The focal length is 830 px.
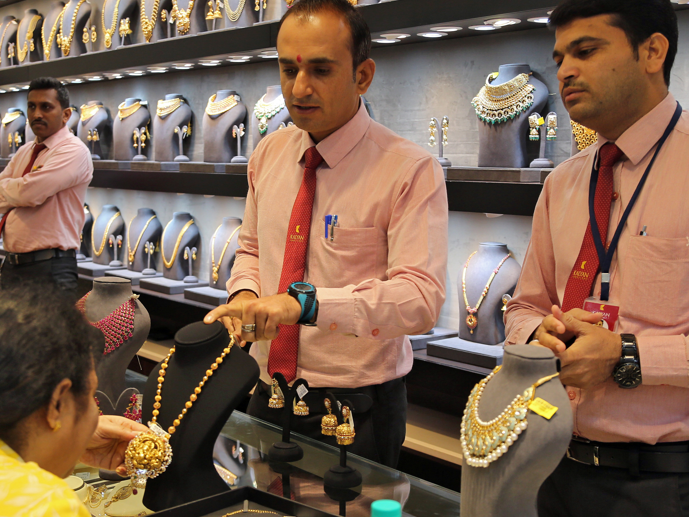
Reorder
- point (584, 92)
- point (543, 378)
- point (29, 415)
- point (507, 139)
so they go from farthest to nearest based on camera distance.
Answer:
1. point (507, 139)
2. point (584, 92)
3. point (543, 378)
4. point (29, 415)

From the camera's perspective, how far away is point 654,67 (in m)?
1.55

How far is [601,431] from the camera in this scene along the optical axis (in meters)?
1.52

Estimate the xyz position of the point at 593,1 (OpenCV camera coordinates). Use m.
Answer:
(0.44, -0.46, 1.53)

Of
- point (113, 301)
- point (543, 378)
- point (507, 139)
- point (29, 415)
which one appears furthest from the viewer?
point (507, 139)

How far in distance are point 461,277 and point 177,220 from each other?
2.07 meters

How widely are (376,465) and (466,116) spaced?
2.08 metres

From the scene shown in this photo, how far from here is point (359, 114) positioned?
186 centimetres

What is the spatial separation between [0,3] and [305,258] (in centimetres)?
591

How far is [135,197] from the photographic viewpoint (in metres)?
5.50

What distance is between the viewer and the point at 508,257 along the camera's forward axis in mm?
2963

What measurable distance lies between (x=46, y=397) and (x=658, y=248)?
1.08 meters

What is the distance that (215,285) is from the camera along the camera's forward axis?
4185mm

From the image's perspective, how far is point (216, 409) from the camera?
1.40m

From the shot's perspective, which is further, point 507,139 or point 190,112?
point 190,112

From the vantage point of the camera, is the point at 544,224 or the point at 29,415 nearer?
the point at 29,415

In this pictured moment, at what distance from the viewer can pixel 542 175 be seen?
8.63 ft

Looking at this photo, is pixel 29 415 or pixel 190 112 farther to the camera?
pixel 190 112

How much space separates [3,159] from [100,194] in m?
0.85

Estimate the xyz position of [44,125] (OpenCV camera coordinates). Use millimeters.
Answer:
(-1454, -646, 3980)

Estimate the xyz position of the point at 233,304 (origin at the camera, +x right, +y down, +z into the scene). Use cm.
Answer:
(-21, 9, 155)

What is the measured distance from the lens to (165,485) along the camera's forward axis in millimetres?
1376

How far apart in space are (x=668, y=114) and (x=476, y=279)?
1.43 m
